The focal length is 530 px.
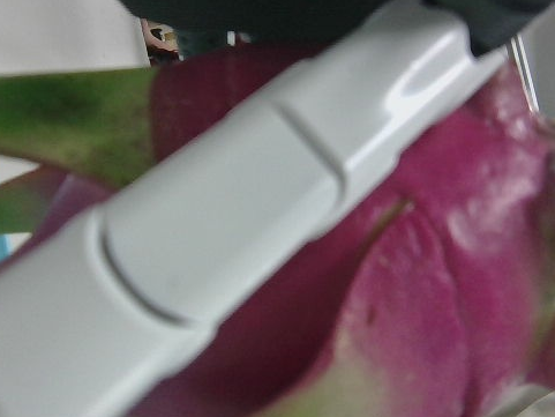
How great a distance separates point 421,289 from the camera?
8.1cm

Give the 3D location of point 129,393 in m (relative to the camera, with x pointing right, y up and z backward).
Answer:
(-0.014, -0.018, -0.053)

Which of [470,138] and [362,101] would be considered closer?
[362,101]

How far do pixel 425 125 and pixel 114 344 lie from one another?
0.047 metres

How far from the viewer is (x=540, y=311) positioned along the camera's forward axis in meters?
0.095

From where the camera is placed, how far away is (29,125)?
0.092 meters

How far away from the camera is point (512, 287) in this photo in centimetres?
8.8

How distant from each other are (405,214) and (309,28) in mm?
38

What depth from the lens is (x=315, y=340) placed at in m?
0.076

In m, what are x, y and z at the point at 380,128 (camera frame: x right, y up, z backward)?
(0.012, 0.010, -0.063)

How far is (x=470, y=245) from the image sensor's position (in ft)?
0.268

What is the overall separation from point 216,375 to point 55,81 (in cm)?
5.7

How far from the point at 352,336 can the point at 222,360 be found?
0.019 metres

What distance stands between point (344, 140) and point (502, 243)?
0.040 m

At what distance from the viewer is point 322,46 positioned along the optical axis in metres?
0.093

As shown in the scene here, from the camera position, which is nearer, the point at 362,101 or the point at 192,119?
the point at 362,101

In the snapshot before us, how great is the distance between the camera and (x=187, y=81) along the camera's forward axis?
0.090 meters

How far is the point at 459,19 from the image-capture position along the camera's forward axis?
7.2cm

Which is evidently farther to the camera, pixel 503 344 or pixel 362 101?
pixel 503 344

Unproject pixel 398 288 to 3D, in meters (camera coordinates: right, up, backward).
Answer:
(0.018, -0.012, -0.079)
